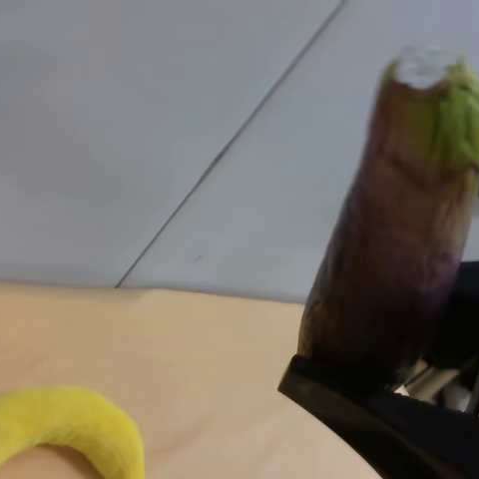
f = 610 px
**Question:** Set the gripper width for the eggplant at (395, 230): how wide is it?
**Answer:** 3.3 centimeters

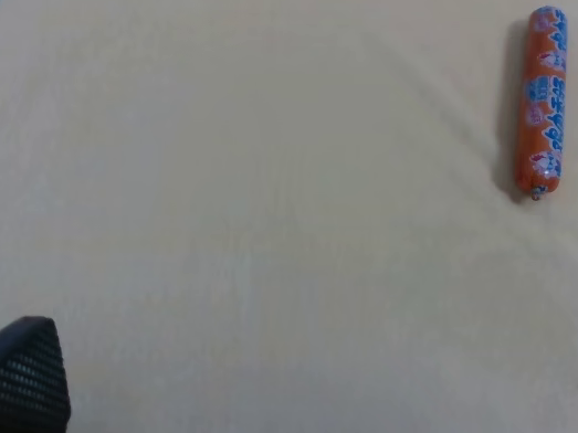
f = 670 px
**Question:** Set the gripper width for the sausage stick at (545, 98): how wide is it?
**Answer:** 2.7 centimeters

